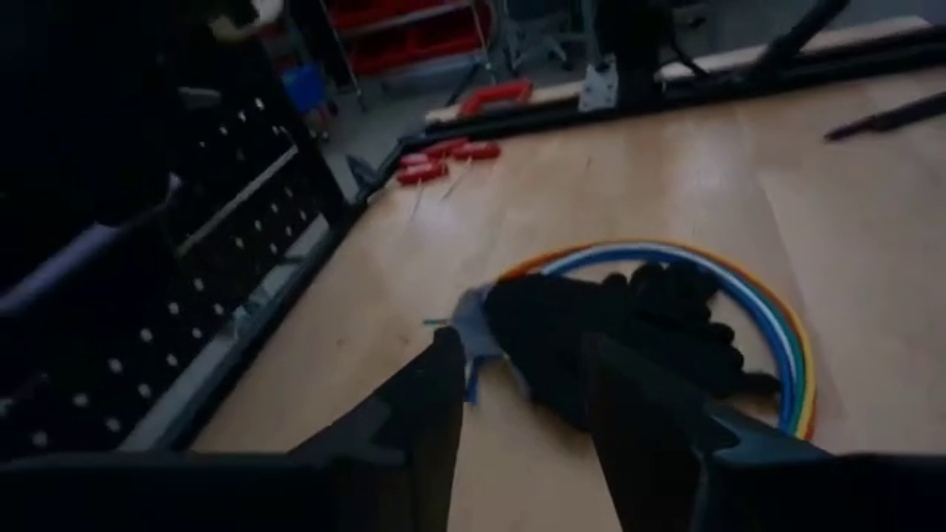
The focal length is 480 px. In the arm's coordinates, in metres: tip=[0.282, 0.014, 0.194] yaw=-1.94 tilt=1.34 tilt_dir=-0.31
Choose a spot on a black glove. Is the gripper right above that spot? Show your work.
Black glove: at (648, 311)
Going straight down, the gripper lands: below the image
Error right in the image ≈ 0.070 m
Error up in the image ≈ 0.168 m
Image right, in the arm's axes = (cos(yaw), sin(yaw)) = (cos(-1.94), sin(-1.94)) = (-0.361, -0.933)
Image up, in the arm's axes = (-sin(yaw), cos(yaw)) = (0.933, -0.361)
Move = error right * image right + error up * image up = 0.070 * (-0.361, -0.933) + 0.168 * (0.933, -0.361) = (0.131, -0.126) m
Goal = tip + move = (0.282, 0.014) + (0.131, -0.126) = (0.413, -0.112) m
Length of the move = sqrt(0.131^2 + (-0.126)^2) = 0.182 m
Lined up (within 0.02 m)? 0.182 >= 0.02, so no
